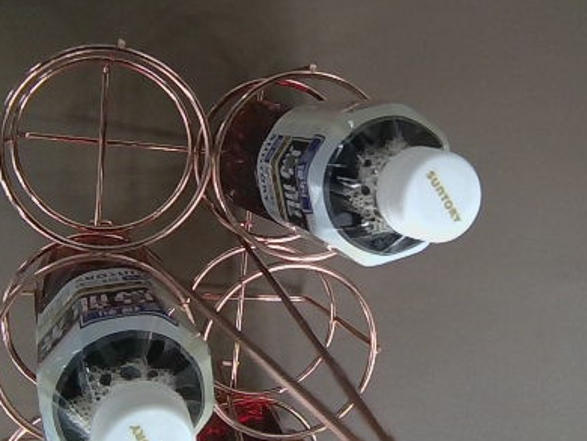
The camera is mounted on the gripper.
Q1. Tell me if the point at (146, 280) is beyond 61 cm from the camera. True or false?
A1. false

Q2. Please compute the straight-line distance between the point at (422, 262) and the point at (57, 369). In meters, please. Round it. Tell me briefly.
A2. distance from the point at (422, 262) to the point at (57, 369) is roughly 0.26 m

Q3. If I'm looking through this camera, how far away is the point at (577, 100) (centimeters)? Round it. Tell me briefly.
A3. In this image, the depth of the point at (577, 100) is roughly 45 cm.

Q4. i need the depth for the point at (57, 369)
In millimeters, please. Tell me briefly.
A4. From the lens, the point at (57, 369) is about 258 mm away.

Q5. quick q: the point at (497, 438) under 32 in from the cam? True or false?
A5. true

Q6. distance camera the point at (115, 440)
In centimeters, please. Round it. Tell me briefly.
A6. The estimated depth of the point at (115, 440) from the camera is 22 cm.

